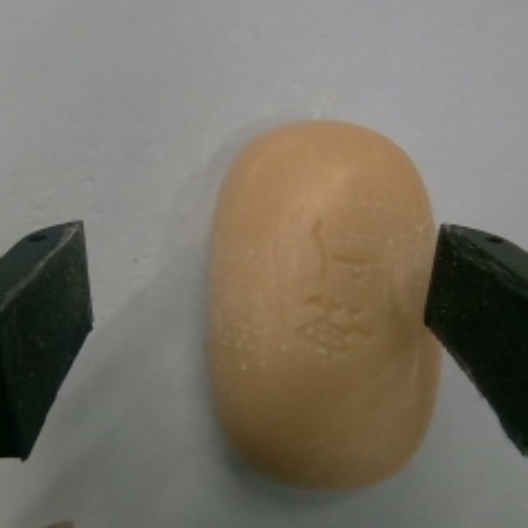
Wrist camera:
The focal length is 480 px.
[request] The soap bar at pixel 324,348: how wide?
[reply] 5.0cm.
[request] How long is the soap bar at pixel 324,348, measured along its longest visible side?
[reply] 9.3cm.
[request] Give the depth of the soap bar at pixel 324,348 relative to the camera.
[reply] 10.9cm.
